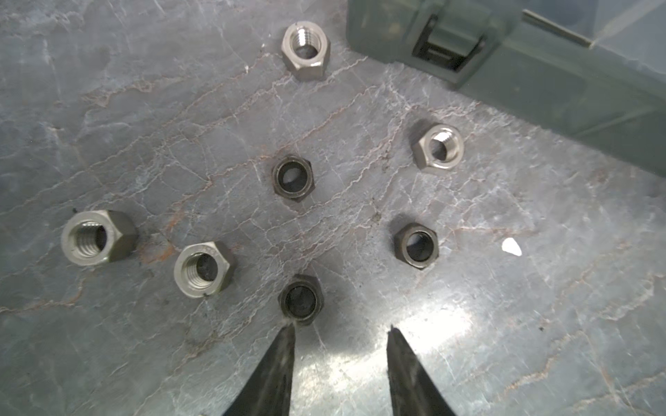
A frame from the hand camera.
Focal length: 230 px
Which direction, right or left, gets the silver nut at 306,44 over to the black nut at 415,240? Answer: right
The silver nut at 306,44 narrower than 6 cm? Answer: yes
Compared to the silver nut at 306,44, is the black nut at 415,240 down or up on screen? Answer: down
